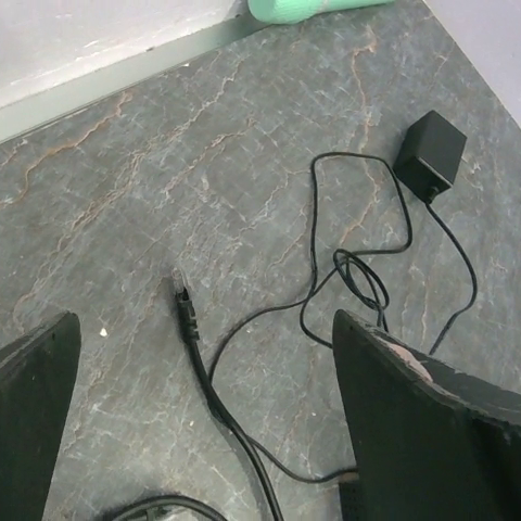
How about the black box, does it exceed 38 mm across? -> yep
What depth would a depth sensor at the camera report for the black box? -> 401 mm
